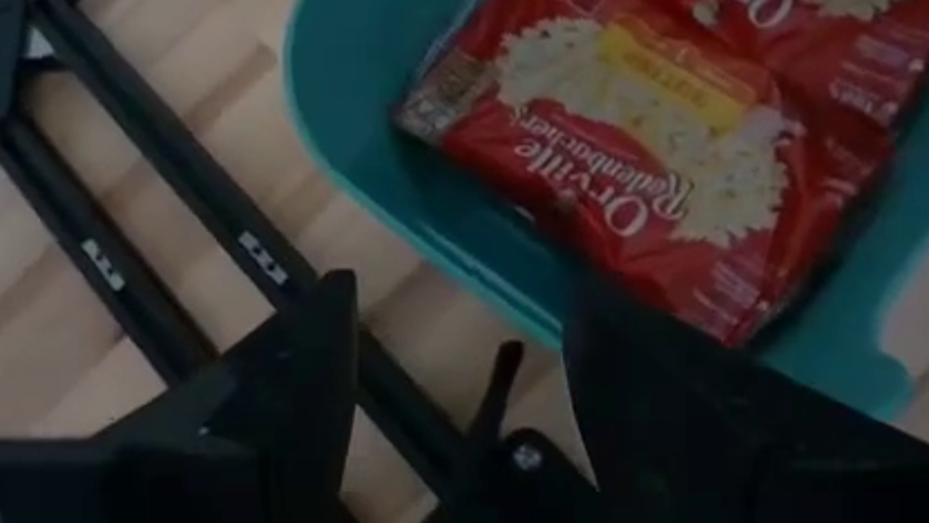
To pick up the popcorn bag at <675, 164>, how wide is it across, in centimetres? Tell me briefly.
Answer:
The width across the popcorn bag at <675, 164> works out to 9.5 cm.
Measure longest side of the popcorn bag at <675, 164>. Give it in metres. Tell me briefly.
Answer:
The maximum extent of the popcorn bag at <675, 164> is roughly 0.151 m.
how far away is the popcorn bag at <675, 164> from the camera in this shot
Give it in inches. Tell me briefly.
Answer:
The camera is separated from the popcorn bag at <675, 164> by 10.1 in.
